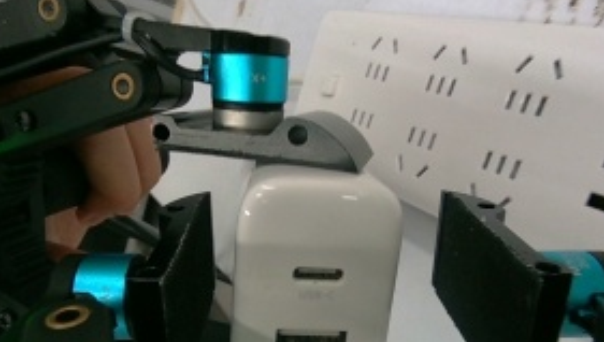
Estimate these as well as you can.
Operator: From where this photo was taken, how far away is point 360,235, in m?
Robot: About 0.063 m.
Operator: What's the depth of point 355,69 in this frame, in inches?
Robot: Roughly 10.4 in from the viewpoint.
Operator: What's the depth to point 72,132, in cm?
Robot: Roughly 7.9 cm.
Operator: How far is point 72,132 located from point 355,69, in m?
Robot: Approximately 0.203 m.
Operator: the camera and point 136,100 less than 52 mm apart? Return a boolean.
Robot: False
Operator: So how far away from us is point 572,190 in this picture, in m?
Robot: That's 0.169 m.
